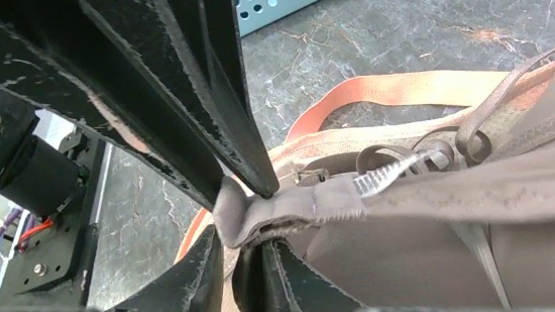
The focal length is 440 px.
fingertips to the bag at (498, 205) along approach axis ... 0.8 cm
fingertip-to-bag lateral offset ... 9.0 cm to the right
